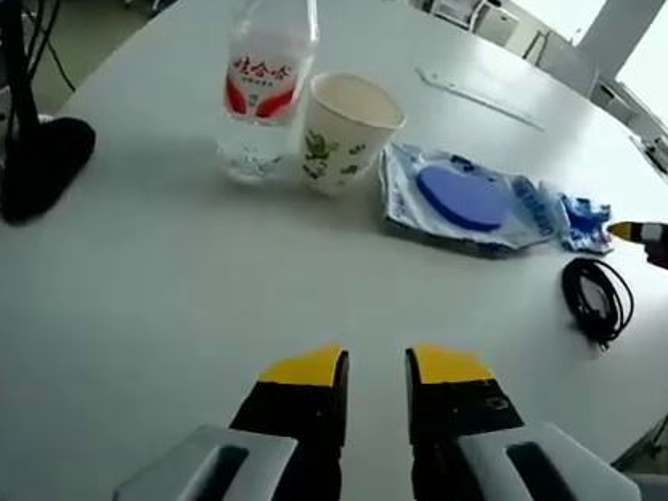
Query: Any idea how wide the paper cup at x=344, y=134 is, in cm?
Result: 5.9 centimetres.
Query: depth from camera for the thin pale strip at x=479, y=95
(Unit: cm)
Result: 59.6 centimetres.
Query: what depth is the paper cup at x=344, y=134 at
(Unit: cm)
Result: 22.3 centimetres.
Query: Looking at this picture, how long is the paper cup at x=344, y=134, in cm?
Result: 9.4 centimetres.
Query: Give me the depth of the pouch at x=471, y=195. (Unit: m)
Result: 0.331 metres.
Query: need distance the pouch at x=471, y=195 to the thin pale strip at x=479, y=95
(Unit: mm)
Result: 341 millimetres.
